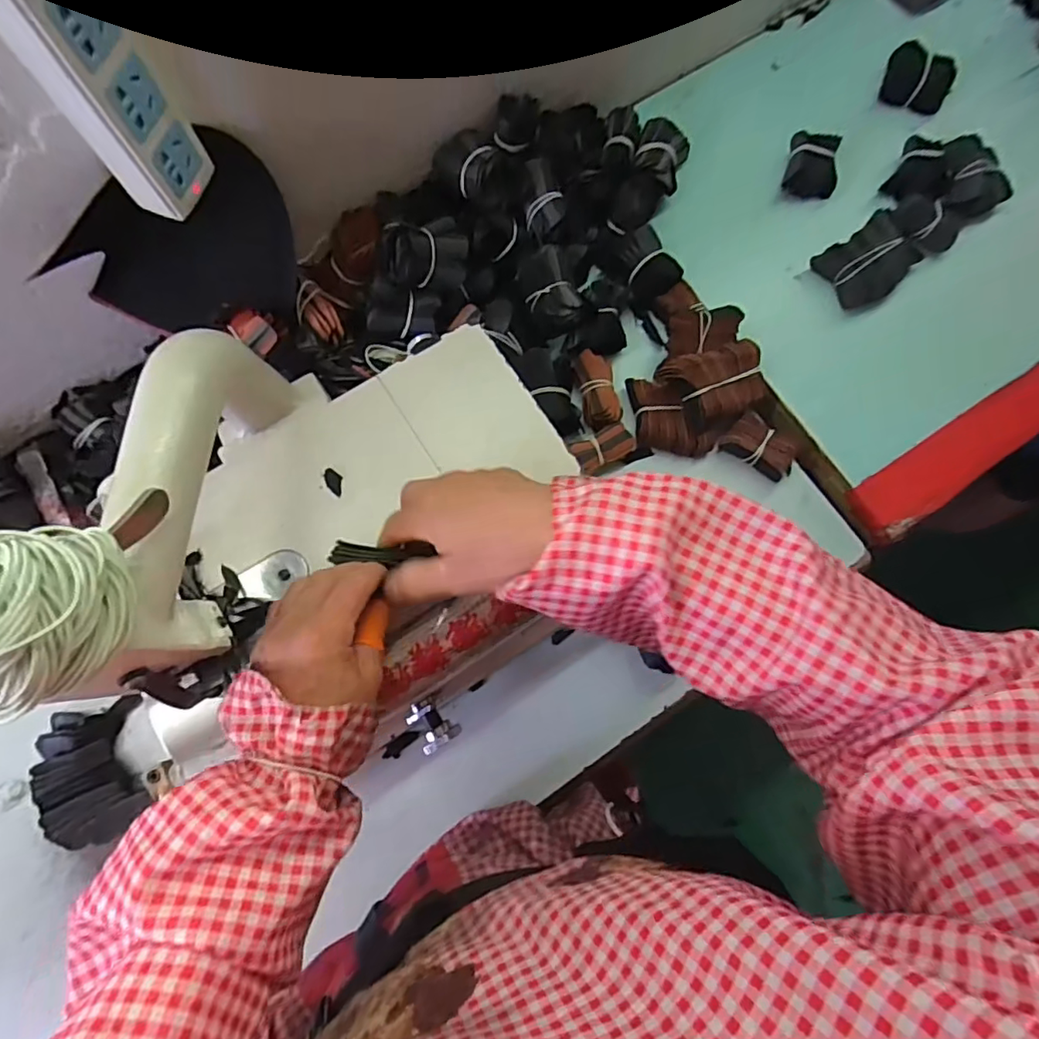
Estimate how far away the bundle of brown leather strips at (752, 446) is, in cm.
55.6
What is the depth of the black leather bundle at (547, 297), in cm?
54.2
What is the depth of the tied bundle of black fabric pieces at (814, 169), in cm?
60.7
